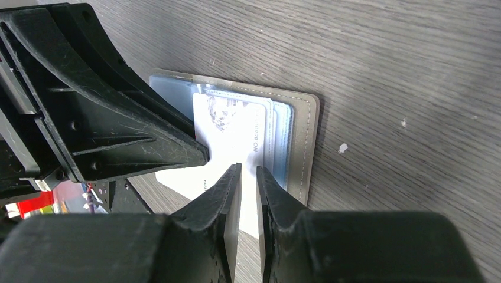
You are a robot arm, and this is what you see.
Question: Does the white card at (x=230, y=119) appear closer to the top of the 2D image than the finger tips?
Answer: Yes.

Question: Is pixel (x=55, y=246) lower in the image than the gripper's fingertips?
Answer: Yes.

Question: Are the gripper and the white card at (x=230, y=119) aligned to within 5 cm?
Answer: Yes

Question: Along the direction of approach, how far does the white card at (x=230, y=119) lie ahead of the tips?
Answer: 1 in ahead.

